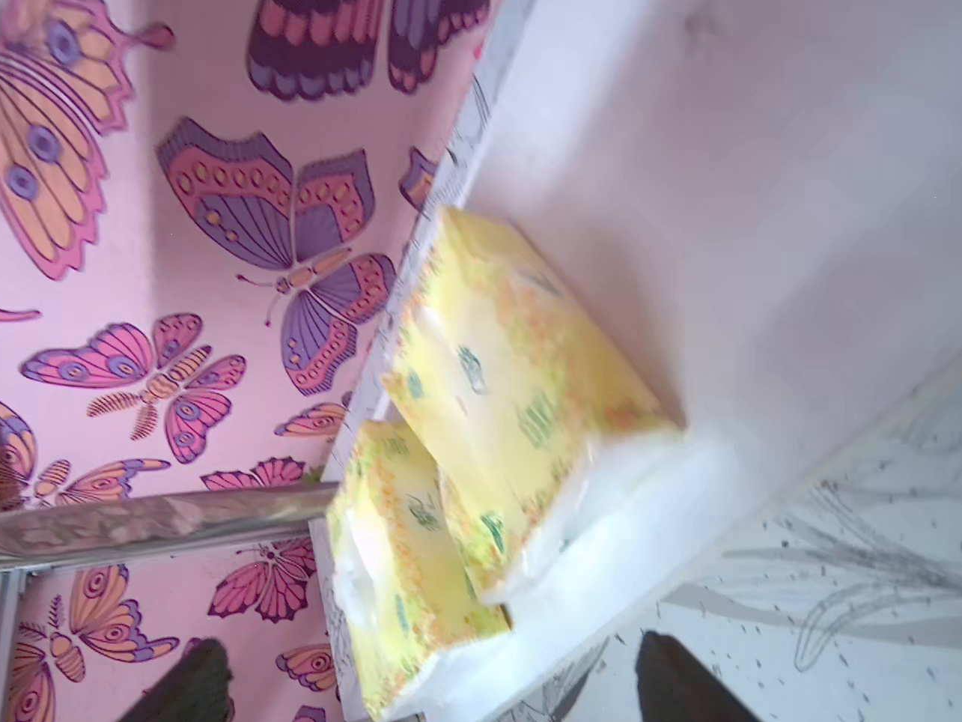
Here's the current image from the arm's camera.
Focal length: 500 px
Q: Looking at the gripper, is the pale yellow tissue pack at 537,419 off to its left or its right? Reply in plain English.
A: From the hand's current position, the pale yellow tissue pack at 537,419 is to the right.
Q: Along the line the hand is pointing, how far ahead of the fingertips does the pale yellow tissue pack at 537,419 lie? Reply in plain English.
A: To be level with the pale yellow tissue pack at 537,419, the gripper must still advance 8.5 centimeters.
